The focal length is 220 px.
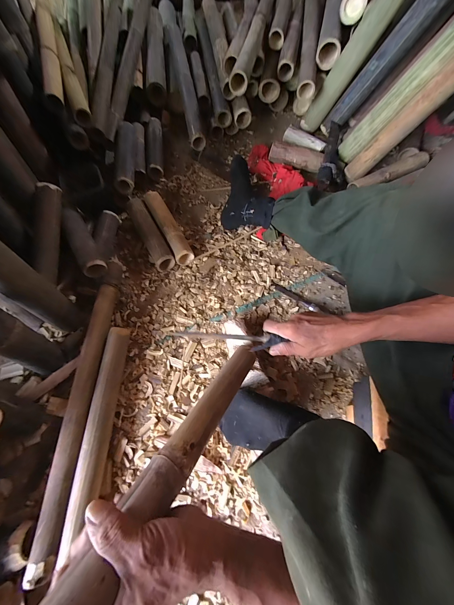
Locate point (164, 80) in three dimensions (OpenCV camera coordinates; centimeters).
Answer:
(-23.6, -83.5, 83.8)

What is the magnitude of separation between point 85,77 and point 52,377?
99.6cm

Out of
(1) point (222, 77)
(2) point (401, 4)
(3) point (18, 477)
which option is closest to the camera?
(3) point (18, 477)

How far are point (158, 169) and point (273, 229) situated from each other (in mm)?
457

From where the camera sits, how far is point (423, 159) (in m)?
0.70

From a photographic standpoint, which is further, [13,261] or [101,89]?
[101,89]

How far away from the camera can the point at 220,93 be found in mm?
753

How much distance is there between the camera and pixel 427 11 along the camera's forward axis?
55.0 cm

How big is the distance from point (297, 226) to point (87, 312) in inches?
24.17

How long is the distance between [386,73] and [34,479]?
141.2 cm

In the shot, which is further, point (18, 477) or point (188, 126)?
point (188, 126)

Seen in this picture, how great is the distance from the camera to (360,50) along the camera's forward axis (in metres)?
0.62

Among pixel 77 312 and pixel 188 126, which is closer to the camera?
pixel 77 312

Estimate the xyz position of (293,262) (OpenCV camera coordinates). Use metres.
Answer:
(0.200, -0.119, 0.671)

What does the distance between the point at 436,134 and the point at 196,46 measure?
94.7 centimetres

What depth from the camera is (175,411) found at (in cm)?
53.1

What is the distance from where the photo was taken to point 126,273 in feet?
2.18

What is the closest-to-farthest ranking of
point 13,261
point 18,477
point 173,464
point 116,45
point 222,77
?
point 173,464
point 13,261
point 18,477
point 222,77
point 116,45

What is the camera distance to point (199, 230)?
0.72 meters

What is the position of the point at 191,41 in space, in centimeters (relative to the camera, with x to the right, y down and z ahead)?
(-13.8, -102.9, 87.7)

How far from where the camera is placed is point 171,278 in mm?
659

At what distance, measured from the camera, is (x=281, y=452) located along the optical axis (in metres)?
0.20

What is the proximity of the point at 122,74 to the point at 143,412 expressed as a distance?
1.12 metres
